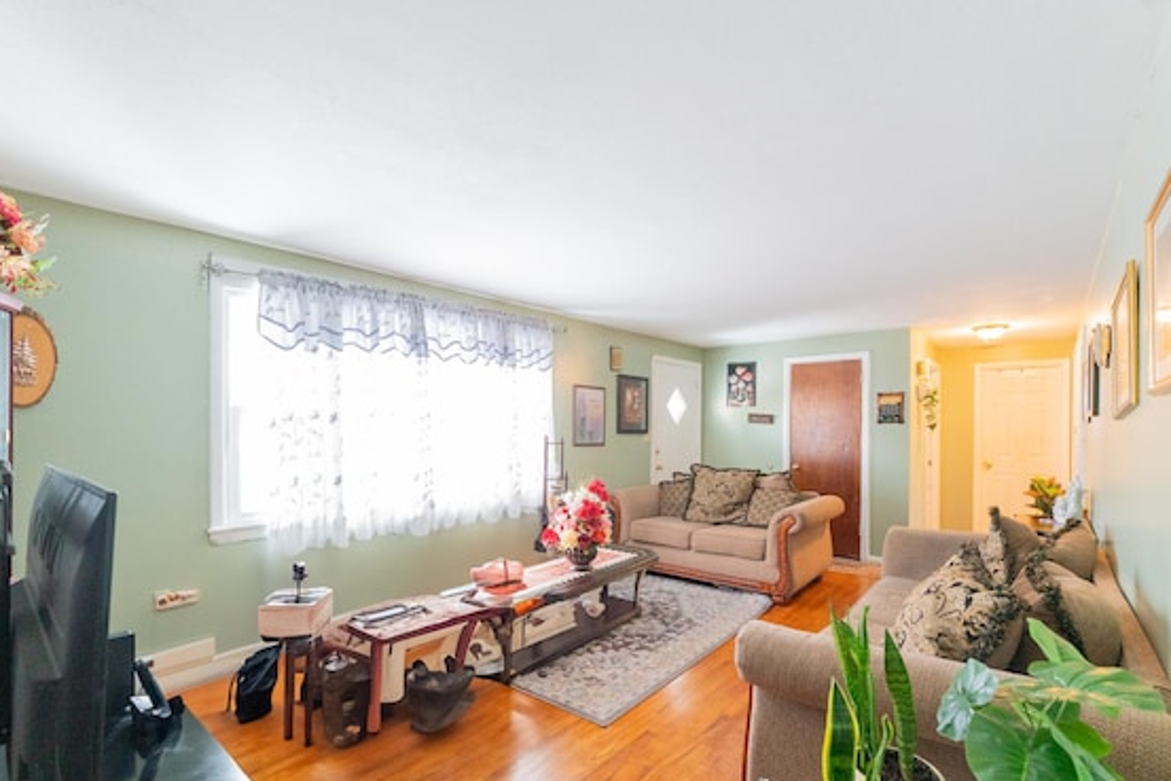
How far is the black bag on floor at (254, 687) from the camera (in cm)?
233.0
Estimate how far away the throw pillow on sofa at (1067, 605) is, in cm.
144.3
